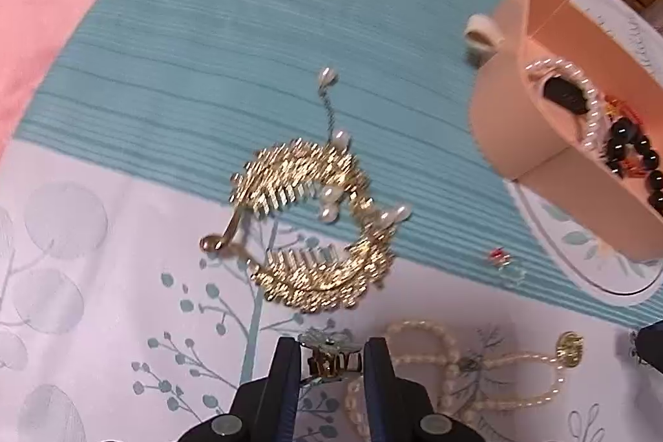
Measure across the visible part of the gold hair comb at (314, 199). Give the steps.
True span: about 7.4 cm
Endpoints: (257, 151), (389, 263)
Span in the image = sqrt((389 - 257)^2 + (263 - 151)^2) = 173 px
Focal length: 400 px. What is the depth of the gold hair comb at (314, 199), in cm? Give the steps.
Depth = focal length * true span / span in the image = 400 * 7.4 / 173 = 17.1 cm
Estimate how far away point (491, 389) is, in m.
0.166
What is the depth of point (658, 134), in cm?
23.3
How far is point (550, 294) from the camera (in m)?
0.186
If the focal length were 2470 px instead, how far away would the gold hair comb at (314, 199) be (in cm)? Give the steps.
Depth = focal length * true span / span in the image = 2470 * 7.4 / 173 = 105.7 cm
